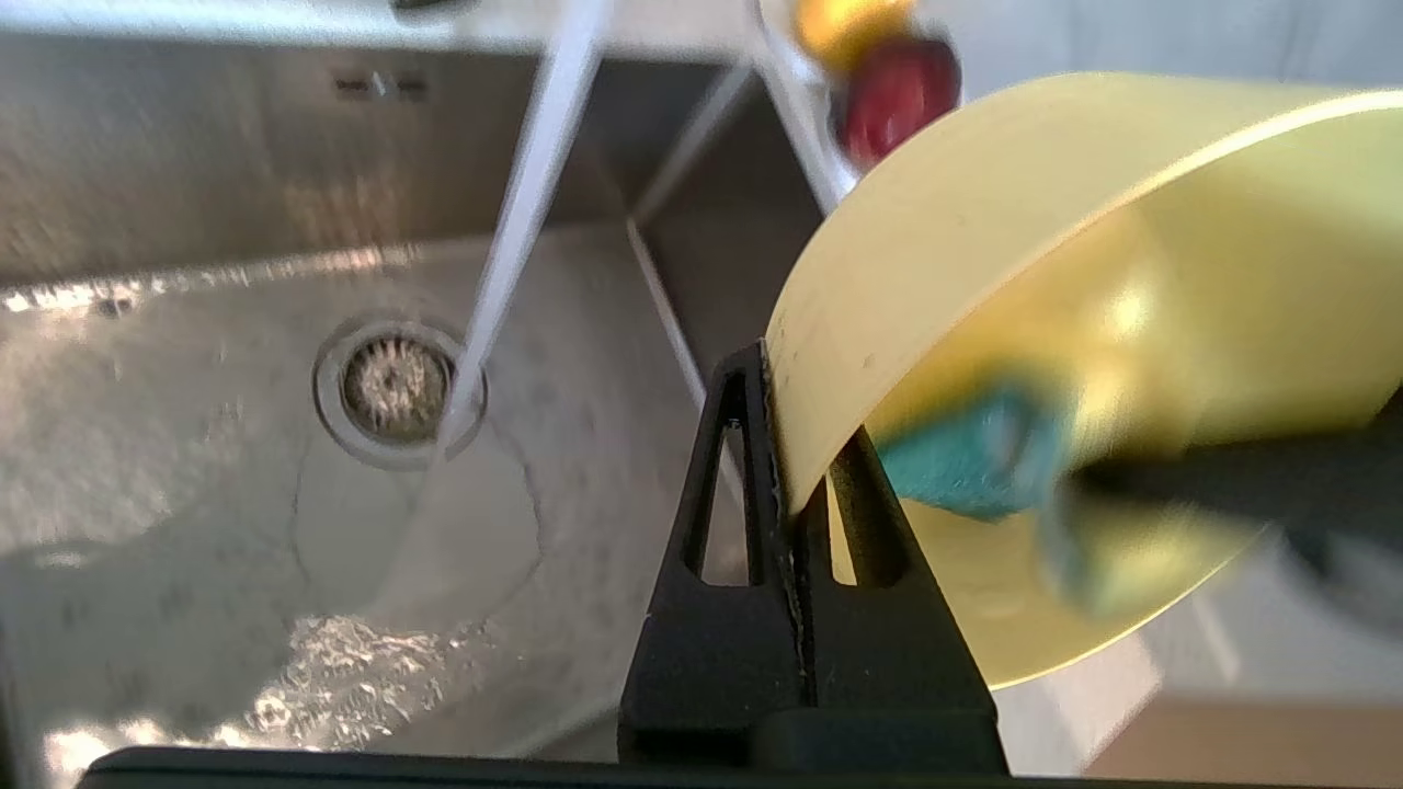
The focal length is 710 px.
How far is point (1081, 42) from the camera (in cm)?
45.1
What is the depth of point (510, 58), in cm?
39.1
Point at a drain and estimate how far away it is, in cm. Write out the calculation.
Pixel: (381, 379)
Endpoints: (360, 458), (400, 318)
Apparent size = sqrt((400 - 360)**2 + (458 - 318)**2) = 146 px
True size ~ 10.7 cm
Depth = focal length * true size / apparent size = 710 * 10.7 / 146 = 52.0 cm
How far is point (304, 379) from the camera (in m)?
0.47
